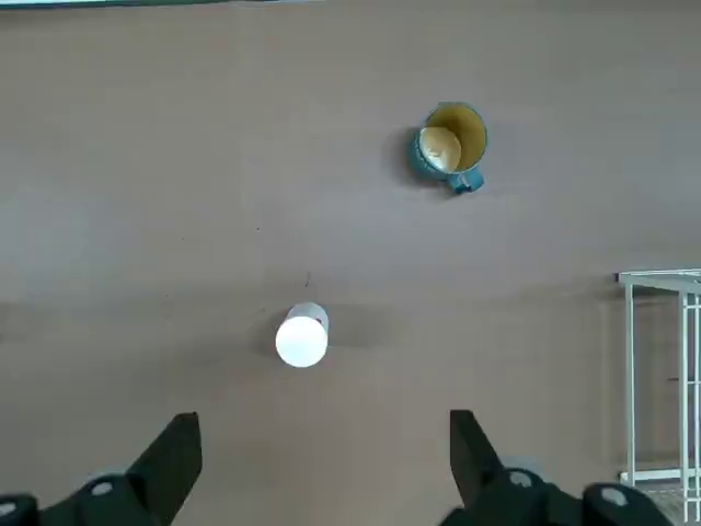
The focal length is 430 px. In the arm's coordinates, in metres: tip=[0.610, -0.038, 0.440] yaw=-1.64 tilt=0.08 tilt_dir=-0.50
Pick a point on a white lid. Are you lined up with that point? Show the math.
White lid: at (302, 338)
Going straight down, the gripper lands at: (336, 292)
Gap right in the image ~ -0.037 m
Gap up in the image ~ -0.039 m
Image right, in the arm's axes = (cos(yaw), sin(yaw)) = (cos(-1.64), sin(-1.64)) = (-0.069, -0.998)
Image up, in the arm's axes = (-sin(yaw), cos(yaw)) = (0.998, -0.069)
Move = gap right * image right + gap up * image up = -0.037 * (-0.069, -0.998) + (-0.039) * (0.998, -0.069) = (-0.036, 0.040) m
Goal = tip + move = (0.610, -0.038) + (-0.036, 0.040) = (0.574, 0.002) m
Distance to move = sqrt((-0.036)**2 + 0.040**2) = 0.054 m
Lined up (within 0.02 m)? 0.054 >= 0.02, so no
